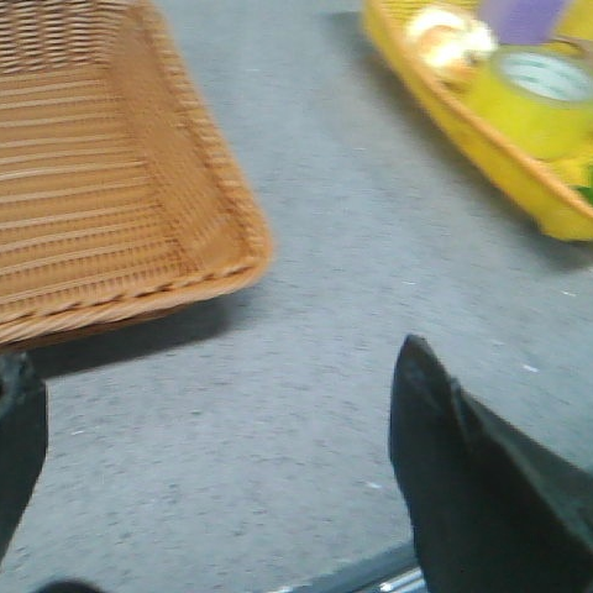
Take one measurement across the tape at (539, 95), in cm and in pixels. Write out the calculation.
Real span ~ 10.6 cm
Opposite edges: (492, 56), (590, 135)
Apparent span = sqrt((590 - 492)**2 + (135 - 56)**2) = 126 px
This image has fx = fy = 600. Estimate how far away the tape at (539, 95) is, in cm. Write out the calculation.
Distance from the camera = focal length * real span / apparent span = 600 * 10.6 / 126 = 50.5 cm
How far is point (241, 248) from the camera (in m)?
0.34
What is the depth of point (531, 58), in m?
0.55
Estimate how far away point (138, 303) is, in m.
0.30
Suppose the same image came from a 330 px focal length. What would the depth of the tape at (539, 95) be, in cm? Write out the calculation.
Distance from the camera = focal length * real span / apparent span = 330 * 10.6 / 126 = 27.8 cm
